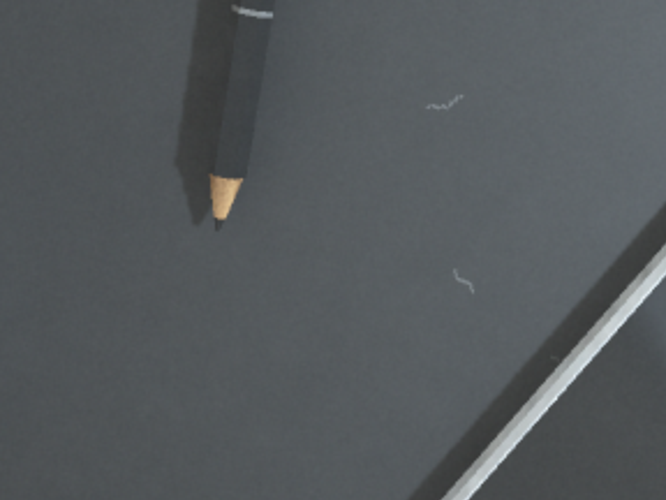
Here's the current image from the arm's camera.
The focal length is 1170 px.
* **camera-to-spot at pixel column 206, row 281 distance (centimeters):** 24.4
* **camera-to-spot at pixel column 558, row 137 distance (centimeters):** 23.0
* **camera-to-spot at pixel column 144, row 471 distance (centimeters):** 25.7
* **camera-to-spot at pixel column 431, row 221 distance (centimeters):** 23.7
* **camera-to-spot at pixel column 260, row 146 distance (centimeters):** 23.5
